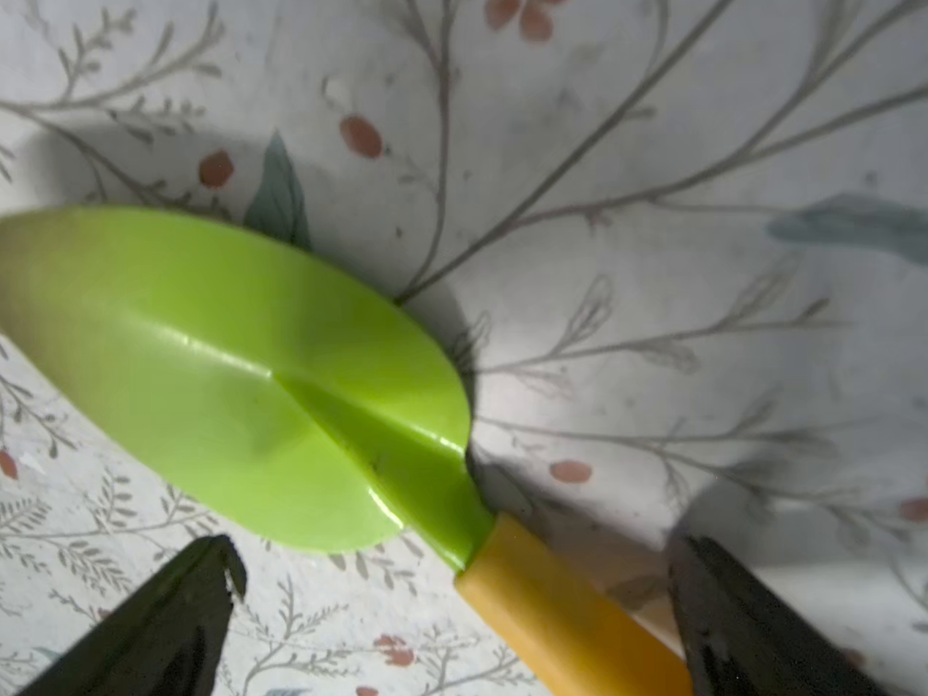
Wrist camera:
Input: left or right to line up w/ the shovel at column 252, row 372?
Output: Left.
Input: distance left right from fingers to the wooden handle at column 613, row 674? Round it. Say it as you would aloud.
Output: Right: three centimetres.
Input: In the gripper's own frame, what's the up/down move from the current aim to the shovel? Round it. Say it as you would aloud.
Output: Up: three centimetres.
